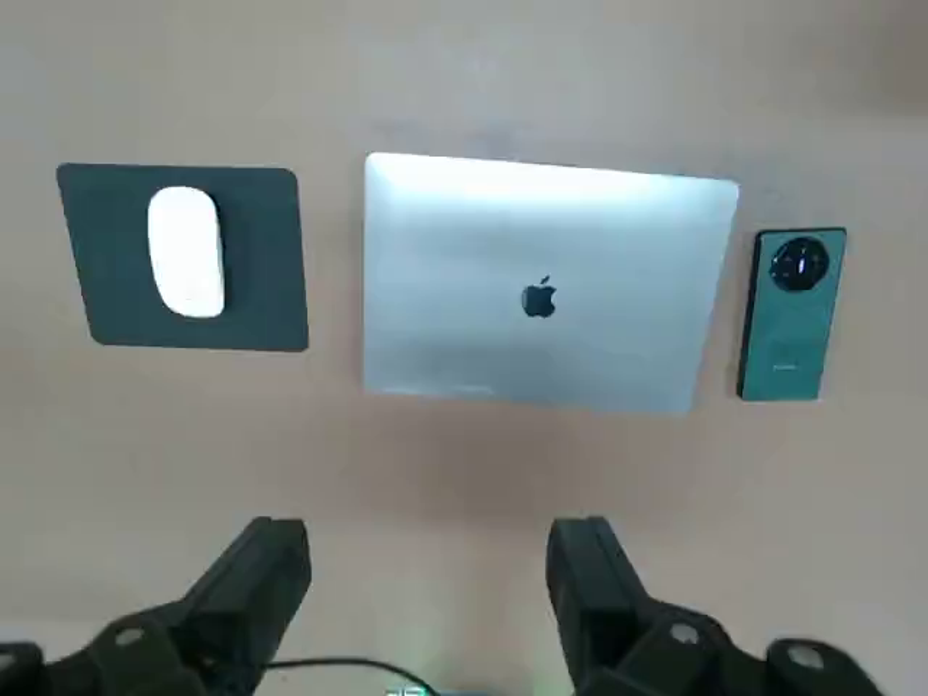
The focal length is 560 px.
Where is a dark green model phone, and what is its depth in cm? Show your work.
Pixel: (798, 261)
Edge pixels: (780, 399), (802, 230)
Size in pixels = √((802 - 780)² + (399 - 230)²) = 170 px
Real size ≈ 15.5 cm
Depth = focal length · real size / size in pixels = 560 · 15.5 / 170 = 51.1 cm
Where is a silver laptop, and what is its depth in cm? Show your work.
Pixel: (540, 283)
Edge pixels: (364, 270), (714, 298)
Size in pixels = √((714 - 364)² + (298 - 270)²) = 351 px
Real size ≈ 30.6 cm
Depth = focal length · real size / size in pixels = 560 · 30.6 / 351 = 48.8 cm
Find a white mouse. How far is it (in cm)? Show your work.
Pixel: (184, 245)
Edge pixels: (181, 188), (190, 317)
Size in pixels = √((190 - 181)² + (317 - 188)²) = 129 px
Real size ≈ 11.2 cm
Depth = focal length · real size / size in pixels = 560 · 11.2 / 129 = 48.6 cm
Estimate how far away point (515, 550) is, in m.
0.59
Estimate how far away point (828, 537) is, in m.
0.57
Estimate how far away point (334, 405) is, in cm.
54.2
